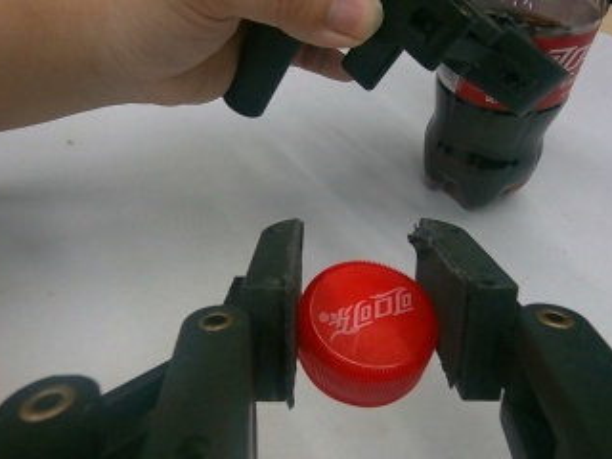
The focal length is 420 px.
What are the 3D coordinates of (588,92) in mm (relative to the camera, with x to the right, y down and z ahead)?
(207, -100, 294)

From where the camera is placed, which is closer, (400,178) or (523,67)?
(523,67)

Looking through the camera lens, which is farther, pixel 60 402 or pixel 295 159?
pixel 295 159

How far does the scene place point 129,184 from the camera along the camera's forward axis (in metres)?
0.28

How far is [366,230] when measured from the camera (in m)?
0.24

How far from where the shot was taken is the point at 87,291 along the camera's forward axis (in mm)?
230

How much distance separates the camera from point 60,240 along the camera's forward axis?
0.26 metres

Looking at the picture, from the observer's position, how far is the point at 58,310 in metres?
0.22

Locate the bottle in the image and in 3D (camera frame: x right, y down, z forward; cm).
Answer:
(488, 144), at (8.8, -4.1, 19.7)

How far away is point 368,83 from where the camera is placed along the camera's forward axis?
7.08 inches

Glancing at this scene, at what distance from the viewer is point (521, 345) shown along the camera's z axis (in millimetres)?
65

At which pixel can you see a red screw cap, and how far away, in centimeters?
(368,331), 8.0 centimeters

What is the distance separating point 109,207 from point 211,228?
0.07m

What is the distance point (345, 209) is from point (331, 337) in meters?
0.17

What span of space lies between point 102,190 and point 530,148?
10.13 inches

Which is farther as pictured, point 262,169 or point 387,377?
point 262,169

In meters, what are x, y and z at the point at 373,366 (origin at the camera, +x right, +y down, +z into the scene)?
(0.012, 0.025, 0.075)

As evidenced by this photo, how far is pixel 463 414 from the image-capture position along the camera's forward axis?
0.17 meters

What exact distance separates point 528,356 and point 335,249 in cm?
17.0
